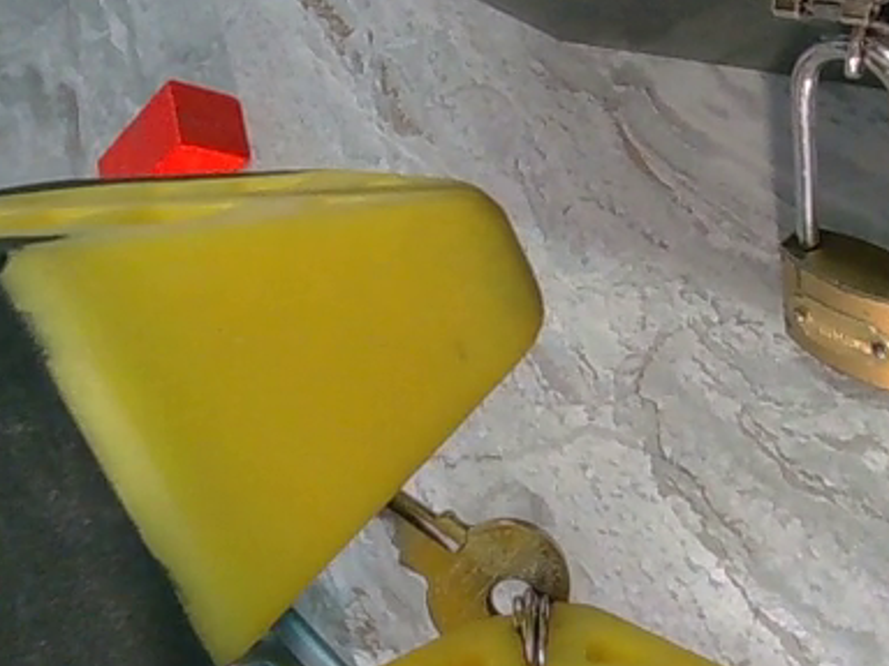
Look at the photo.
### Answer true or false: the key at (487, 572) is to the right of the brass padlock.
false

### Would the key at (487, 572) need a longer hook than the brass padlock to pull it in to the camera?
no

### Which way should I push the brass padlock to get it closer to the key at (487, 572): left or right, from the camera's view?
left

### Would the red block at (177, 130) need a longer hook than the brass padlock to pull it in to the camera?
yes

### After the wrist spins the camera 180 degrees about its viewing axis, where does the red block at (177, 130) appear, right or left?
right

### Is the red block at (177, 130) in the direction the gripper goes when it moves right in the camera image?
no

